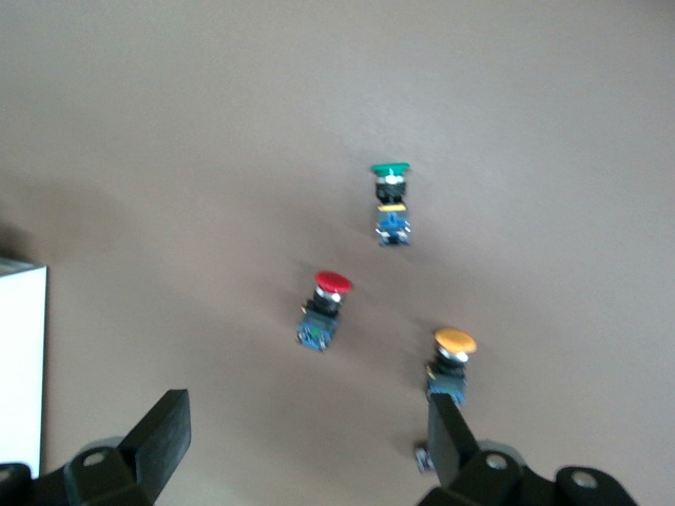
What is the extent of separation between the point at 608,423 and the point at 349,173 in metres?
0.377

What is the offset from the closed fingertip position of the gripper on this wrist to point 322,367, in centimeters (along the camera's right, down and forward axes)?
(-0.9, 6.7, 29.6)

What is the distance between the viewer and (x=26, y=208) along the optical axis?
47.9 cm

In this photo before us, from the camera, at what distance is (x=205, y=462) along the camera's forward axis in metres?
0.505

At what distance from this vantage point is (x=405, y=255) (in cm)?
42.5

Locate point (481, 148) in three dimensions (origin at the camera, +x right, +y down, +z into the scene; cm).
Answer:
(13.7, -10.4, 39.5)

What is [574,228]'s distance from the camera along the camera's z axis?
0.396 m

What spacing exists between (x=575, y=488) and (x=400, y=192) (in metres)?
0.318

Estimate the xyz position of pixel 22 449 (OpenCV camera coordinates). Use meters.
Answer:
(-0.392, 0.241, 0.501)

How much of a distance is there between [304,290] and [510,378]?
240 millimetres

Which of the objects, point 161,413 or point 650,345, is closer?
point 161,413

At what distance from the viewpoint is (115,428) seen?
20.32 inches

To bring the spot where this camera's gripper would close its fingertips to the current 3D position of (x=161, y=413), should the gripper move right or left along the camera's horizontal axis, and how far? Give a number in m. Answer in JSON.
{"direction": "left", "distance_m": 0.047}

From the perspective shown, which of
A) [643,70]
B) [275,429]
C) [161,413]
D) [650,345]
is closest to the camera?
[161,413]

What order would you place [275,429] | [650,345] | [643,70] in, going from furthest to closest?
[275,429] → [650,345] → [643,70]

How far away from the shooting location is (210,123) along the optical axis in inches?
16.90

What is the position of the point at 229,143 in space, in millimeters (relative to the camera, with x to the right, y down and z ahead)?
(-117, -117, 430)

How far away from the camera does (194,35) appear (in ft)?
1.363

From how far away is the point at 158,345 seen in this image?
0.485 m

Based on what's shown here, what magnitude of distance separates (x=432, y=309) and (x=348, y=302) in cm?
9.0

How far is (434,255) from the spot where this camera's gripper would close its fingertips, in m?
0.284

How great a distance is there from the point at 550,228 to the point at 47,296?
1.895 feet

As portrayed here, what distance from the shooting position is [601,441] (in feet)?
1.408

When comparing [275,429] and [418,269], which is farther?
[275,429]

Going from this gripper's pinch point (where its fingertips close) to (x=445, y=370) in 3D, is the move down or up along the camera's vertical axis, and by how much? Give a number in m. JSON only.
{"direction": "down", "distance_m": 0.059}

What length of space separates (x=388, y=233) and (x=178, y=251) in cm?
23.9

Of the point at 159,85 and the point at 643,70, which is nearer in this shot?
the point at 643,70
